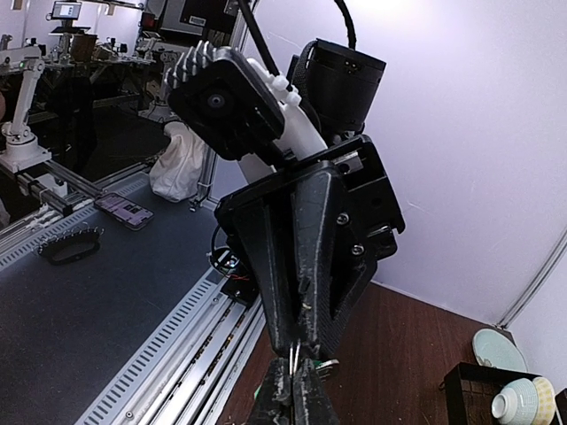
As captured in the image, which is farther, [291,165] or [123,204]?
[123,204]

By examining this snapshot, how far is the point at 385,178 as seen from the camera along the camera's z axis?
16.0 cm

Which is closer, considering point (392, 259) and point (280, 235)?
point (280, 235)

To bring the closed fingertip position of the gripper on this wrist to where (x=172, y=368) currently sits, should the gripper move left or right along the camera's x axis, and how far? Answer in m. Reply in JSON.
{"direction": "left", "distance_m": 0.177}

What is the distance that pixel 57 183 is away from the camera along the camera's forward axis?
0.652 metres

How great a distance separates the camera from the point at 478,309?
755mm

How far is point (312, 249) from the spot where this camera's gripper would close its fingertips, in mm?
48

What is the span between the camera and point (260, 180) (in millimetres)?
165

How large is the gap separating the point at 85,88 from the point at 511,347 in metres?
2.605

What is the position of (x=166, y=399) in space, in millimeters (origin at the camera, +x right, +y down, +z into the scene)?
(-172, 271, 346)

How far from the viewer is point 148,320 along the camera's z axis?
1.487 ft

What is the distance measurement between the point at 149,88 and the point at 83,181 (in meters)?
3.735

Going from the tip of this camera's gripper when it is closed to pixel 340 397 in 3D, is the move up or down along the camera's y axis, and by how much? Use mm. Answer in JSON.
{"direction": "down", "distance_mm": 257}

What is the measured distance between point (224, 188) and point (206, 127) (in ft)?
2.341

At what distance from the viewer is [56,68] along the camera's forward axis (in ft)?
6.660

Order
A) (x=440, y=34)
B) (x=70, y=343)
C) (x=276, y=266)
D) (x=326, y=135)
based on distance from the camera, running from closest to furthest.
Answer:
(x=276, y=266), (x=326, y=135), (x=70, y=343), (x=440, y=34)

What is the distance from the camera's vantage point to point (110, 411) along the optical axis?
0.295 m

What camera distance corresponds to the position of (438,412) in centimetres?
42.5

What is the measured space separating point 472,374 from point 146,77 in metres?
4.503

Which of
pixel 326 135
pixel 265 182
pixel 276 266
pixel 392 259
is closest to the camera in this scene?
pixel 276 266

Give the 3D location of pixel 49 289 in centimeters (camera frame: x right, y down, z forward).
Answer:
(-43.3, 14.6, 41.4)

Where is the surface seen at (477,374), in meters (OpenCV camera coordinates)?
(0.391, 0.337, 0.466)

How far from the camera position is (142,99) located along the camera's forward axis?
3724 millimetres

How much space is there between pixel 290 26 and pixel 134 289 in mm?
655

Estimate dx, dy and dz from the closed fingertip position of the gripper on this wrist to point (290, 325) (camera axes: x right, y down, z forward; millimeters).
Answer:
(-1, -11, 15)

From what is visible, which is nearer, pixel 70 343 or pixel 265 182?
pixel 265 182

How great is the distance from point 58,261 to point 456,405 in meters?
0.799
